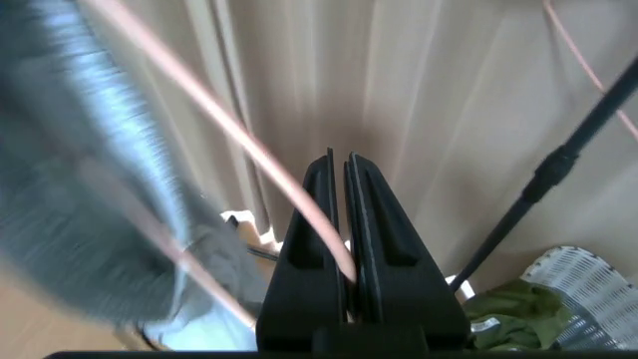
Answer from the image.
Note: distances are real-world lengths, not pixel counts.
distance from point column 618, row 229 to point column 355, row 116 is roughly 0.594 m
The distance of point column 575, row 107 from point column 427, row 125 is about 0.249 m.
Looking through the camera, point column 618, row 229 is about 0.658 m away.
